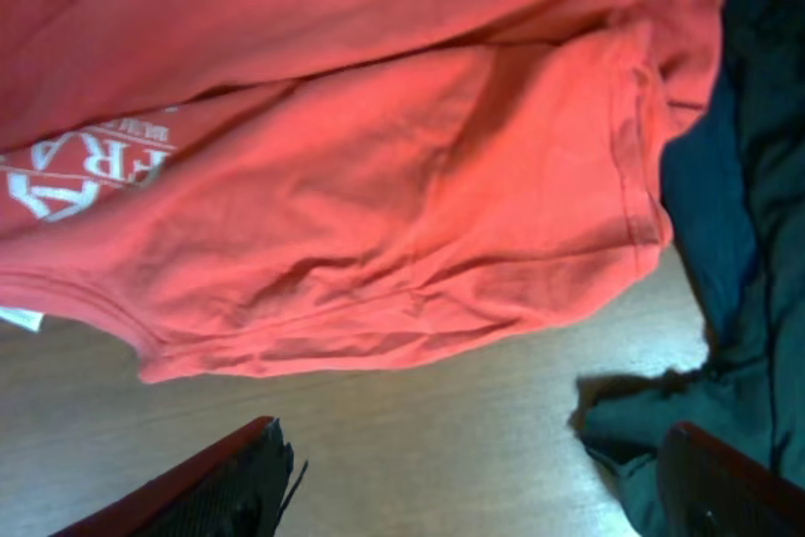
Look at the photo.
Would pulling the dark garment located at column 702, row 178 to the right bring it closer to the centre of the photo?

No.

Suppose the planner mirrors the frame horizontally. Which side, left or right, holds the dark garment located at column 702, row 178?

Left.

